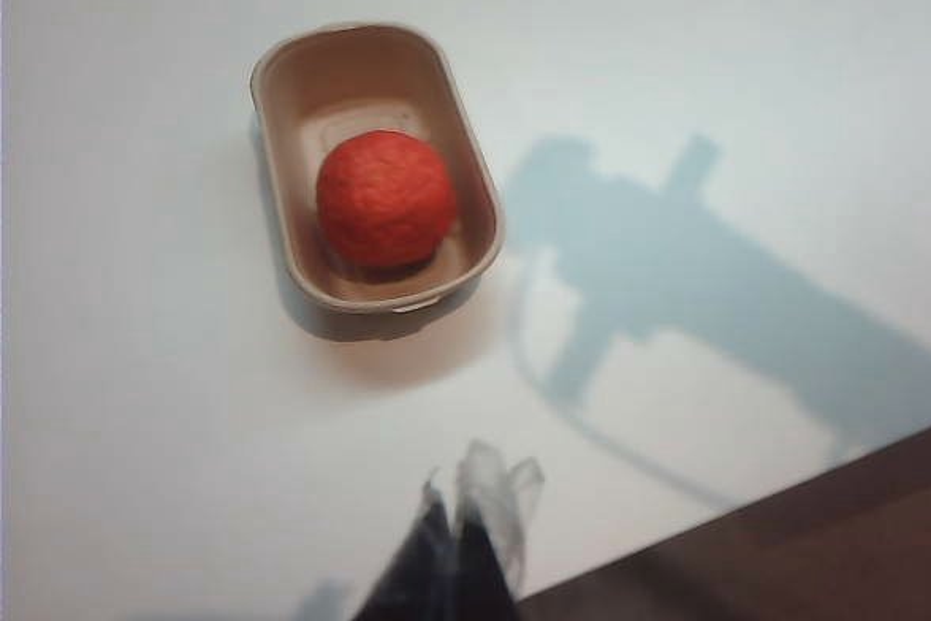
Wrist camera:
What's the remaining forward stroke to the orange at column 385, row 194? Reply in plain English.
Answer:
The fingertips would come level with the orange at column 385, row 194 after a forward move of 26.5 centimetres.
Find the left/right offset of the beige paper lunchbox at column 333, row 83 relative to the tips of the gripper. Reply in plain English.
Answer:
For the fingers to line up with the beige paper lunchbox at column 333, row 83, the hand should shift 11.3 centimetres to the left.
Does the extended centerline of the gripper come within 4 centimetres of the orange at column 385, row 194? Answer yes or no.
Answer:
no
